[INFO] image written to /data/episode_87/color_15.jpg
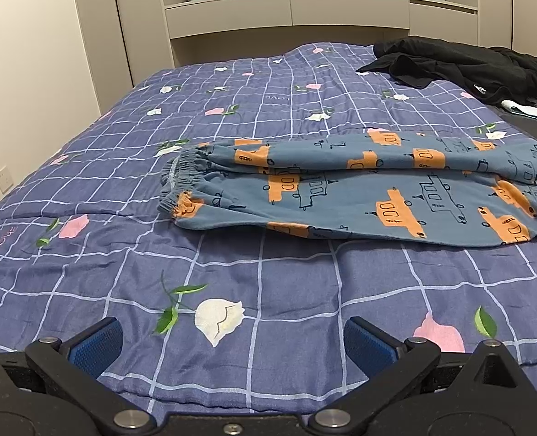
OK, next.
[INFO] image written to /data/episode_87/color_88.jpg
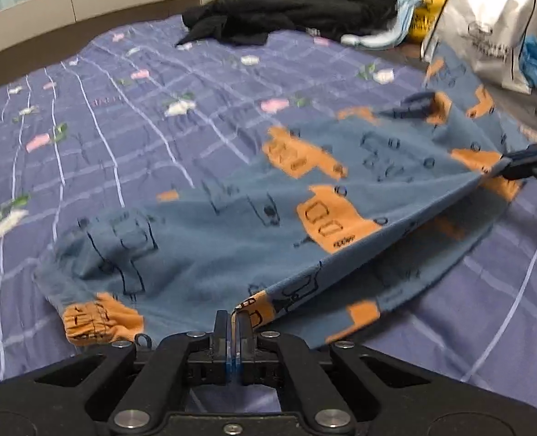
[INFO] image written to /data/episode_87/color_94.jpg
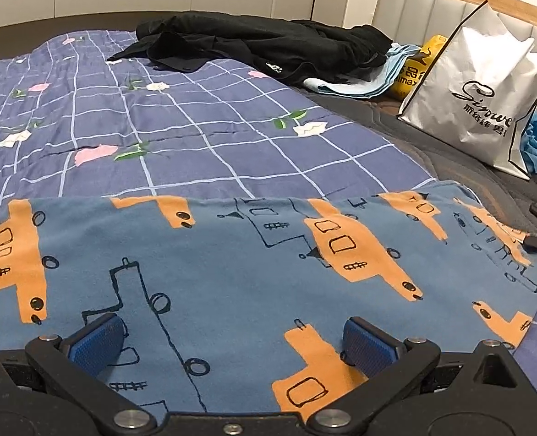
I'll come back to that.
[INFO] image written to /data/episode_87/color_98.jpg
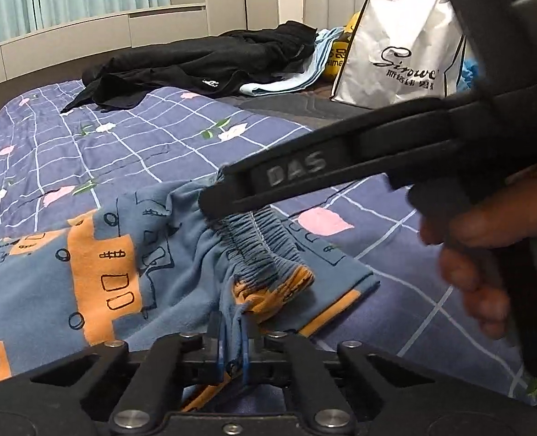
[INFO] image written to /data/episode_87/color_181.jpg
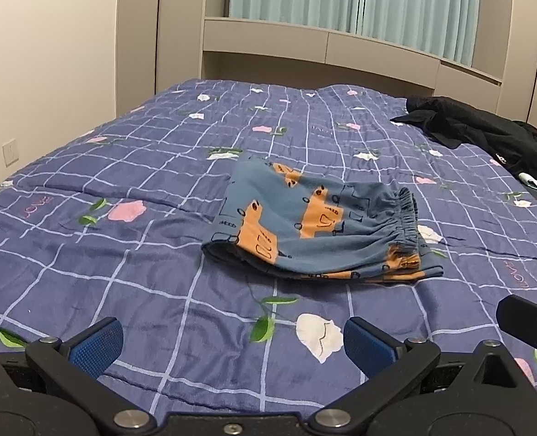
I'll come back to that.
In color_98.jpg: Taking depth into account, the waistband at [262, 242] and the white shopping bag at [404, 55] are 25.1 inches apart.
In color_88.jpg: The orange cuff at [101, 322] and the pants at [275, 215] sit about 5.5 inches from each other.
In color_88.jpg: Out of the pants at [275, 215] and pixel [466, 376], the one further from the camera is the pants at [275, 215].
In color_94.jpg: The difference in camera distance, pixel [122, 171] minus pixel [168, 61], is -14.3 inches.
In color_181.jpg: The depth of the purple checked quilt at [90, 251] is 11.2 inches.
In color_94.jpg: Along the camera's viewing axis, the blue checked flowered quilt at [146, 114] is 14.8 inches out.
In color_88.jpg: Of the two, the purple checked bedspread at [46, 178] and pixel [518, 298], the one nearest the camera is pixel [518, 298].
